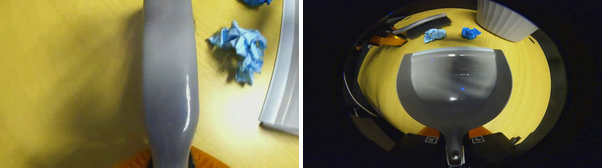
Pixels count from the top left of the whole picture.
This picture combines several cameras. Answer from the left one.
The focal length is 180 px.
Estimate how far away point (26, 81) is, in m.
0.16
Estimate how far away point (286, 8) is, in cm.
19.5
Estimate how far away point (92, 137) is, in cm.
15.1
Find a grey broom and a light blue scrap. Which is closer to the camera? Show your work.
Grey broom: pixel (169, 86), depth ≈ 10.9 cm
Light blue scrap: pixel (241, 50), depth ≈ 15.8 cm
Depths: 10.9 < 15.8
Closer: grey broom
